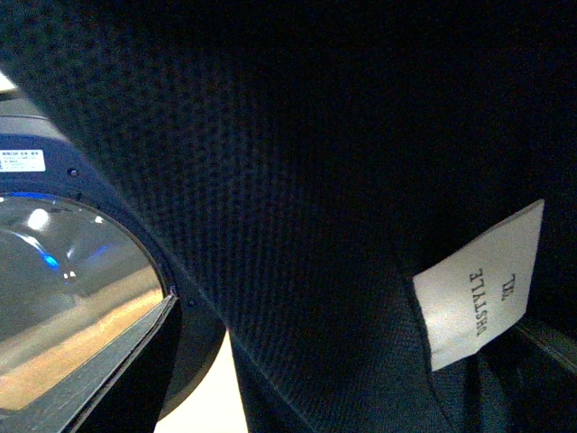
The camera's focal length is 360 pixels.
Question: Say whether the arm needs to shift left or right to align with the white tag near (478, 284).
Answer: Right.

